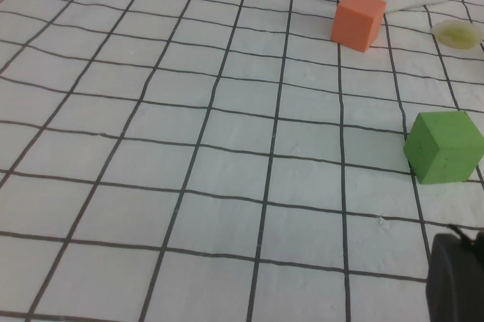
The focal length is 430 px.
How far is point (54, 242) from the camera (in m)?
0.229
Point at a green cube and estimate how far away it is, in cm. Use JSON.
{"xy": [446, 145], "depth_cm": 27.2}
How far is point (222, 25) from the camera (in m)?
0.414
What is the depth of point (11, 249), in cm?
22.3
